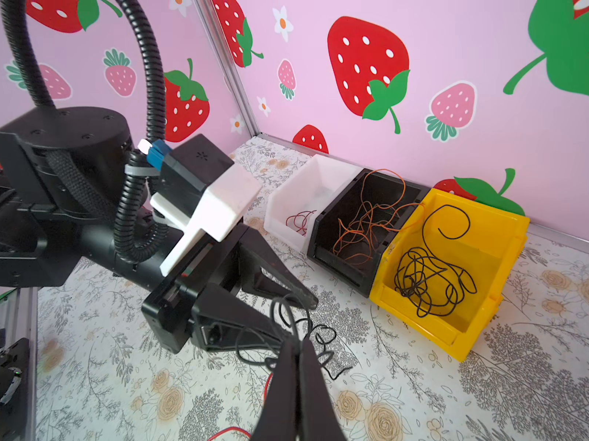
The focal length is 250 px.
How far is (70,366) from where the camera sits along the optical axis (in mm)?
451

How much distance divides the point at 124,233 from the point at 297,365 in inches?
5.55

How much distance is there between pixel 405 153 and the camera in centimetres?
50.5

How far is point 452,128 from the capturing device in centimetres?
40.9

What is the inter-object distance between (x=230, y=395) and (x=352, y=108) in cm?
54.0

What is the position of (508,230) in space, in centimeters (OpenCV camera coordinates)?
(28.0, 1.3, 32.0)

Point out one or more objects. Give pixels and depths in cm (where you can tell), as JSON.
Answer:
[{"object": "yellow bin", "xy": [514, 236], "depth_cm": 29.4}, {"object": "red cable", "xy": [301, 221]}, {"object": "black bin", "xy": [335, 225], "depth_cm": 43.4}, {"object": "white bin", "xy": [316, 179], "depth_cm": 54.6}]

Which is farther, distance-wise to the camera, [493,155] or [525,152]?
[493,155]

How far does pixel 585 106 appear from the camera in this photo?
11.14 inches

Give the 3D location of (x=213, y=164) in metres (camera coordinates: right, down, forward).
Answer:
(-0.042, -0.027, 0.130)

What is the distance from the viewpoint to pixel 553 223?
380mm

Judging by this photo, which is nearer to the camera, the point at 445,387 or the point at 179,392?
the point at 445,387

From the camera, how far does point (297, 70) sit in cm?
59.1

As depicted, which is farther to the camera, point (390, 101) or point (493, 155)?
point (390, 101)

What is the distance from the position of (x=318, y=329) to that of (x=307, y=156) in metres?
0.45

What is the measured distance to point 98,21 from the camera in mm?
563

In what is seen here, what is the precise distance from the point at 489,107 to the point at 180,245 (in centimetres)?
44.0

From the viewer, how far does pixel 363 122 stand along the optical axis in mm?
539
